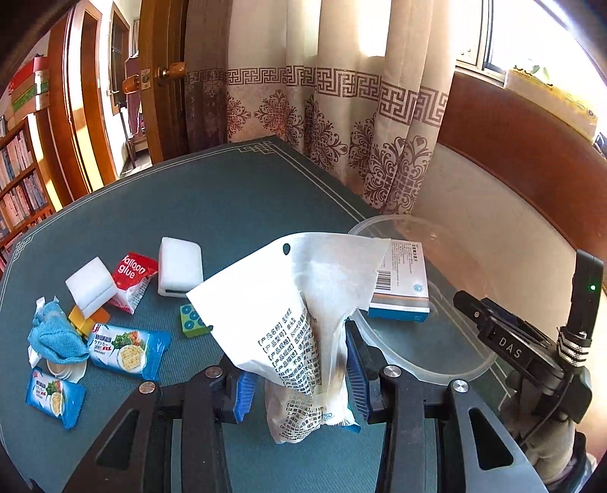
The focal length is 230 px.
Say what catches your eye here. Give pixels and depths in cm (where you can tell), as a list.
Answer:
- crinkly white pouch (299, 299)
- green block (193, 321): 19.6 cm
- green desk (227, 200): 34.1 cm
- clear round bowl (436, 370)
- blue cloth (54, 334)
- red sachet (132, 280): 20.2 cm

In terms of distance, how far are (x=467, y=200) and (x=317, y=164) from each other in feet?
0.99

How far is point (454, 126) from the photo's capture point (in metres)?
0.22

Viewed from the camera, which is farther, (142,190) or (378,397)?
(142,190)

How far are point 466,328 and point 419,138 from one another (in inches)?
9.72

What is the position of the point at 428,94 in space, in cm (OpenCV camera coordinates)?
(14.9, -20.9, 19.7)

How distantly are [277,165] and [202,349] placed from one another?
1.192 ft

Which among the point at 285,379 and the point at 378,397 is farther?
the point at 285,379

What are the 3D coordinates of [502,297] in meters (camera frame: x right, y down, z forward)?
(0.282, 0.044, 0.244)

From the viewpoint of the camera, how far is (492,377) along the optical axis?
0.19 metres

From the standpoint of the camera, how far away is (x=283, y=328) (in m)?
0.09

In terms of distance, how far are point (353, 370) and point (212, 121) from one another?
91.1 cm

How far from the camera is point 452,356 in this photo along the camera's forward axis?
0.679ft

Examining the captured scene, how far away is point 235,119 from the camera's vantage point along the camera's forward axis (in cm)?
54.9

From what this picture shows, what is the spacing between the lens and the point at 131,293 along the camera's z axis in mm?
195

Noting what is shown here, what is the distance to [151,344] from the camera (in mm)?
170

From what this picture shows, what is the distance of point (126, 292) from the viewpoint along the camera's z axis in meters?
0.19

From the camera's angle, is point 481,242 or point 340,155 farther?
point 340,155
